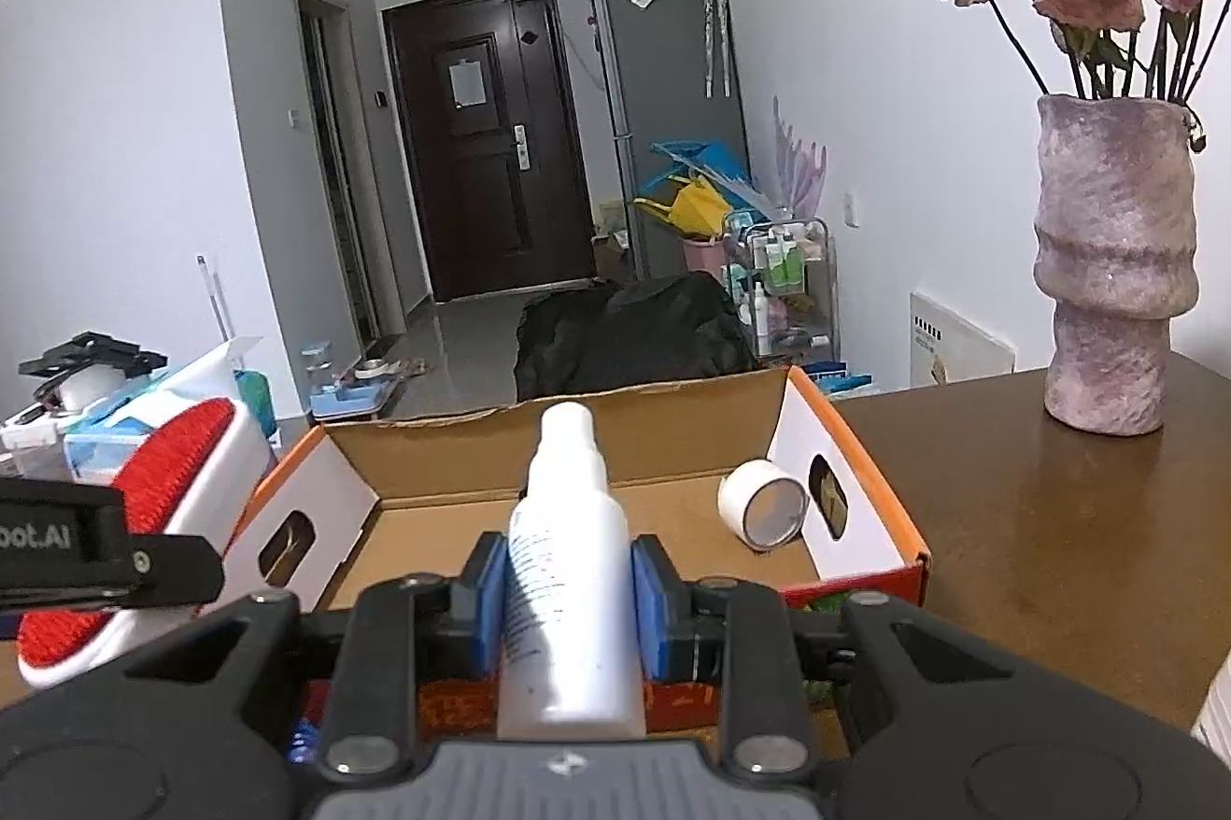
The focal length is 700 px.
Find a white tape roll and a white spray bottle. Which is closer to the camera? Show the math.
White tape roll: at (762, 502), depth ~ 36.4 cm
White spray bottle: at (570, 667), depth ~ 10.8 cm
Depths: 10.8 < 36.4
Answer: white spray bottle
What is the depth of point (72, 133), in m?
2.32
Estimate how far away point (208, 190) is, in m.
2.45
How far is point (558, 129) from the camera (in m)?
4.46
